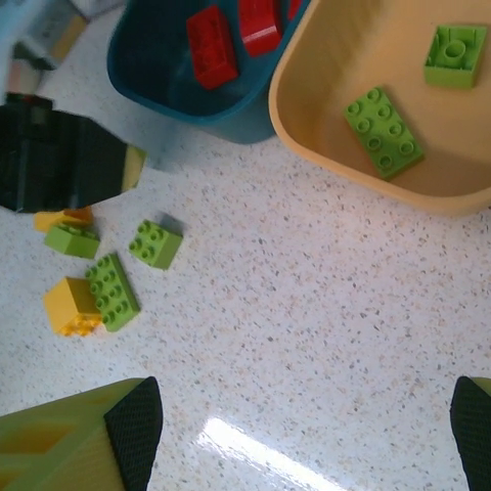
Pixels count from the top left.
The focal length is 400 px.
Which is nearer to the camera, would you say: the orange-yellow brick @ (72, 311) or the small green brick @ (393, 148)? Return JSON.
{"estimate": "small green brick"}
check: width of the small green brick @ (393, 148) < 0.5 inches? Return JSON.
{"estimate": false}
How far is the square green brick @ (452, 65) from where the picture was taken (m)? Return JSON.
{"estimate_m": 0.256}
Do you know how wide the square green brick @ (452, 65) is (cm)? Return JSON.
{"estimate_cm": 3.3}
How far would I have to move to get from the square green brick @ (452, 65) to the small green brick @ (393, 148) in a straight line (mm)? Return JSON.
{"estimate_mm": 63}
